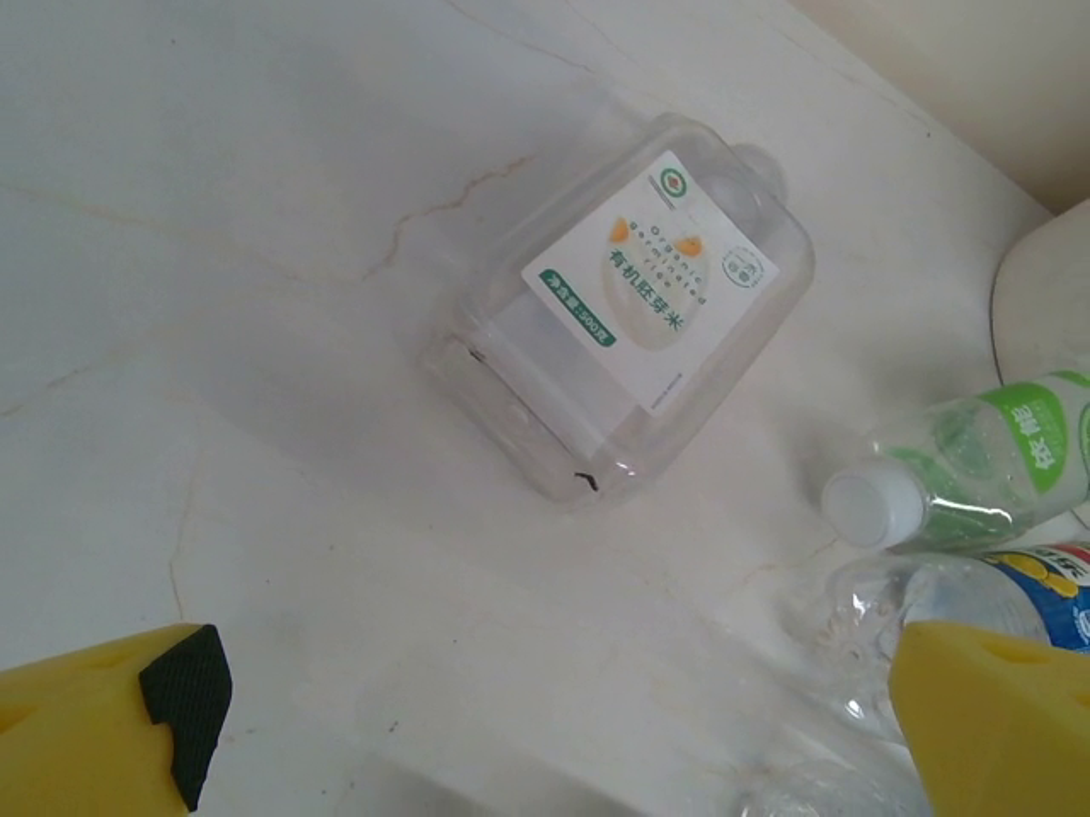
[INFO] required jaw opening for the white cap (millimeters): 33
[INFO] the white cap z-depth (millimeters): 240
